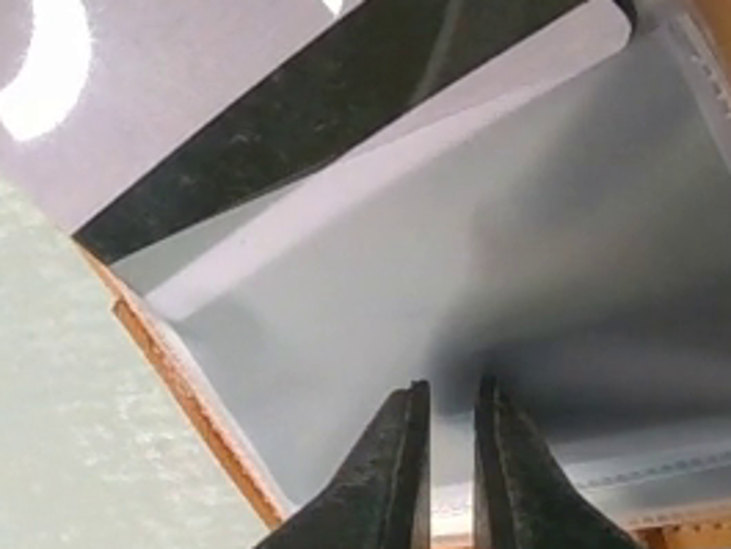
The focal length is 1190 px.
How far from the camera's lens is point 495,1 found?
0.380 ft

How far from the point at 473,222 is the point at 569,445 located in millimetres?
33

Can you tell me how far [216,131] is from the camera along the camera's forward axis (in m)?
0.139

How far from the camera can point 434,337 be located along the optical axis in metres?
0.148

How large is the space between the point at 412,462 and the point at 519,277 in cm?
3.1

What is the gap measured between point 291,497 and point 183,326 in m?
0.032

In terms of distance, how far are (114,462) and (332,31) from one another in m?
0.105

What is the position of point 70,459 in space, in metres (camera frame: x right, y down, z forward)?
(-0.050, 0.032, 0.208)

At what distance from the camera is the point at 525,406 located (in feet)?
0.485

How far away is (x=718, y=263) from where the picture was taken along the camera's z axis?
0.126 metres

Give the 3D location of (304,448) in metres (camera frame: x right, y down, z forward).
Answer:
(-0.008, 0.025, 0.170)

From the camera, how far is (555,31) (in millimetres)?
116

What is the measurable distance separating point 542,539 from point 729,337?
0.047 m

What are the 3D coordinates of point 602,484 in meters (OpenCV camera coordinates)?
(0.030, 0.026, 0.147)

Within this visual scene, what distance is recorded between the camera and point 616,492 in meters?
0.146

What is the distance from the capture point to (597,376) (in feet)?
0.461

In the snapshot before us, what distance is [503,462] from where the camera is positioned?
114mm
